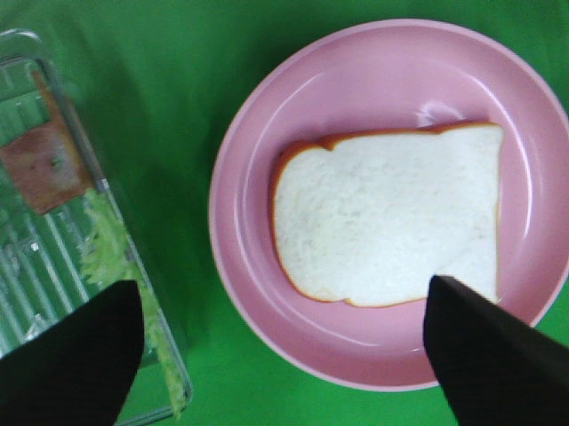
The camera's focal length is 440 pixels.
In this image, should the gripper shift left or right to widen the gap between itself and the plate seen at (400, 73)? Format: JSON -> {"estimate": "left"}
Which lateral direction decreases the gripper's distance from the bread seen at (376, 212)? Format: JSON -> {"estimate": "right"}
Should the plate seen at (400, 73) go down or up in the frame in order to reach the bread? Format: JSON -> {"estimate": "down"}
